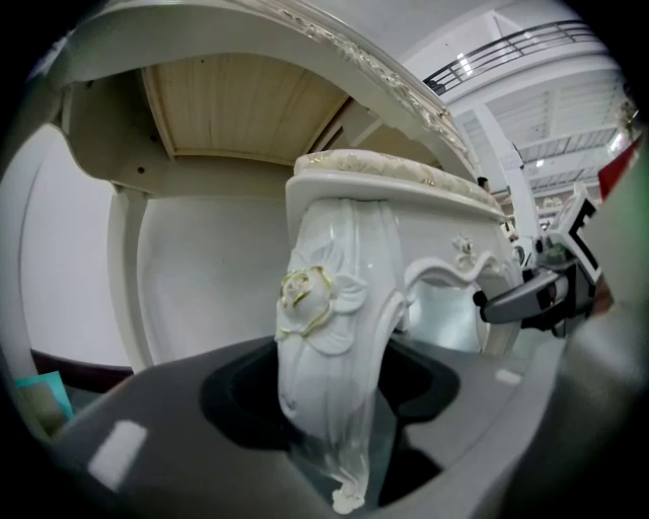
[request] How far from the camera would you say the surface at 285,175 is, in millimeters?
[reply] It's about 367 millimeters away.
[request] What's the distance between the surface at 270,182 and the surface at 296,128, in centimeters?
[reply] 15.1 centimeters
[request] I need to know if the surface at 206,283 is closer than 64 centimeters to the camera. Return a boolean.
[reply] True
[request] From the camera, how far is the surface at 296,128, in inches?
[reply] It's 9.6 inches away.
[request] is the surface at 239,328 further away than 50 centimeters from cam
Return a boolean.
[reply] False
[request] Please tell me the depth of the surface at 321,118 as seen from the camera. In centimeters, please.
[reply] 22.7 centimeters from the camera.
